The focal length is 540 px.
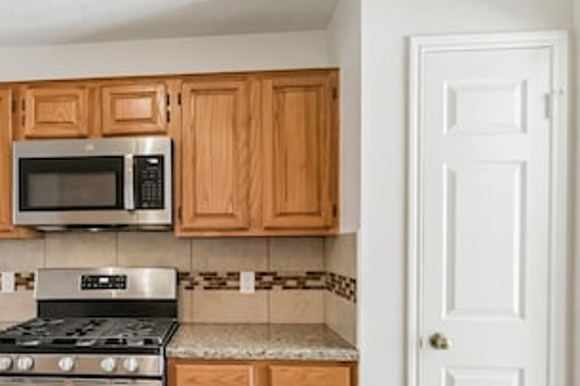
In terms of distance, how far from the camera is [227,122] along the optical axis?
2638mm

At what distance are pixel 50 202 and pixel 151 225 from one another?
20.4 inches

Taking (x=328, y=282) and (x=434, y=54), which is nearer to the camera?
(x=434, y=54)

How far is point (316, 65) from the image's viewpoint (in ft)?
10.1

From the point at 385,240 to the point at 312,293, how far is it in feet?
2.68

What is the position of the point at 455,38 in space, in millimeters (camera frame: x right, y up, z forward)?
(614, 593, 2375)

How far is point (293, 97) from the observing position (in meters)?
2.68

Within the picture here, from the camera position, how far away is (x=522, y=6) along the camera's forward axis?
7.99 ft

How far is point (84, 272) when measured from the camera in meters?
2.81

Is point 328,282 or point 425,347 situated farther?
point 328,282

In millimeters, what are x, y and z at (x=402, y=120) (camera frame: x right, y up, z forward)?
(418, 278, 2333)

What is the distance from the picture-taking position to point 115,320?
270 cm

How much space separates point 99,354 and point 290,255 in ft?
4.02

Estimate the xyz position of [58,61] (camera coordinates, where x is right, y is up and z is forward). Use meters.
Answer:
(-1.33, 0.75, 2.93)

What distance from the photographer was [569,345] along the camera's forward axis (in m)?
2.33

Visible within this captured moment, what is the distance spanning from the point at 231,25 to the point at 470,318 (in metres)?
1.82

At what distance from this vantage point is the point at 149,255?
2890mm

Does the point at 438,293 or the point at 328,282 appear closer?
the point at 438,293

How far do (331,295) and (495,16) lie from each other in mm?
1422

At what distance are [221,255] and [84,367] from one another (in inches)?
41.5

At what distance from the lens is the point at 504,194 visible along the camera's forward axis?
7.69ft
